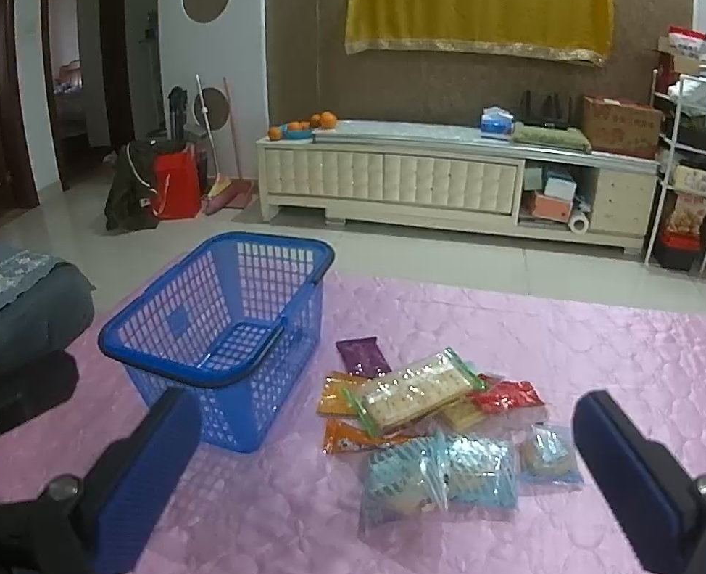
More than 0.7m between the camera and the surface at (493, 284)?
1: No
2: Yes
2
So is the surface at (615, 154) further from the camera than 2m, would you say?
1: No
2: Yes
1
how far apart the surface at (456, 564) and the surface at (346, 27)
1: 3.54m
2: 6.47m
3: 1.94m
3
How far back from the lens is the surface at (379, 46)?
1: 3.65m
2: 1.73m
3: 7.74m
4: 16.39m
2
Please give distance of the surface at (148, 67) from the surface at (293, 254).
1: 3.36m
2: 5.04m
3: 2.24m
1
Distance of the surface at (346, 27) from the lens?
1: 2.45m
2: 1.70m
2
